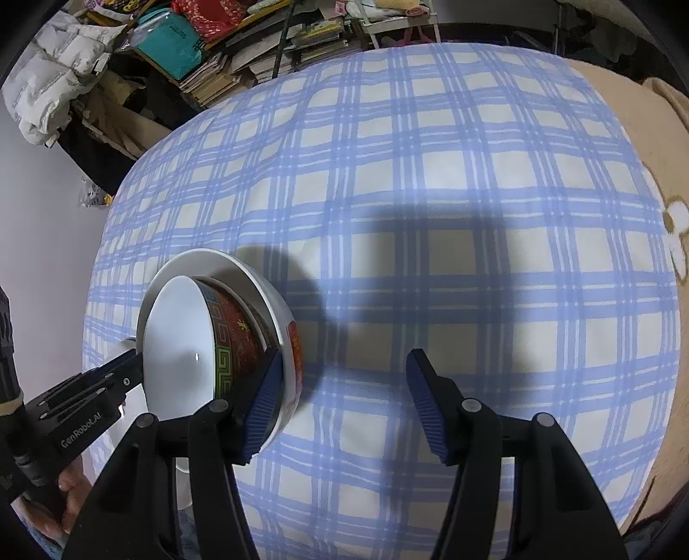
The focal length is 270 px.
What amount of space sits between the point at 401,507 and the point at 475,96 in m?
0.311

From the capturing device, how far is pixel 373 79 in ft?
0.671

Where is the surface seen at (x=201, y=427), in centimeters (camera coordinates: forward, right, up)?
(6.1, -4.1, -4.1)

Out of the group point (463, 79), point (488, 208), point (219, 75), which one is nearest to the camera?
point (488, 208)

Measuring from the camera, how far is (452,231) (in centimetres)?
15.1

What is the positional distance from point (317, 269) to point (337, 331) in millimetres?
44

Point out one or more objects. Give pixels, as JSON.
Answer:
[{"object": "white padded jacket", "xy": [47, 99]}, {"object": "tan blanket", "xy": [620, 107]}]

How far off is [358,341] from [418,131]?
15.9 cm

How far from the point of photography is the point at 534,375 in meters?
0.115

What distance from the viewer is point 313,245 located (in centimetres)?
18.3

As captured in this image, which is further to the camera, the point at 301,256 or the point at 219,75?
the point at 219,75

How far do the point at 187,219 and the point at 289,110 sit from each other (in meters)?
0.160

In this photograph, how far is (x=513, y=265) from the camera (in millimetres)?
133

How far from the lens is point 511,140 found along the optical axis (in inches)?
5.58

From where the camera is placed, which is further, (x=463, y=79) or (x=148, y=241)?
(x=148, y=241)

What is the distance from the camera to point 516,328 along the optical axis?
126mm

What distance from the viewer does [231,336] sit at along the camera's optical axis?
117 millimetres

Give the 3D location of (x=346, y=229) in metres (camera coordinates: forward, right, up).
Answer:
(0.176, 0.002, 0.038)
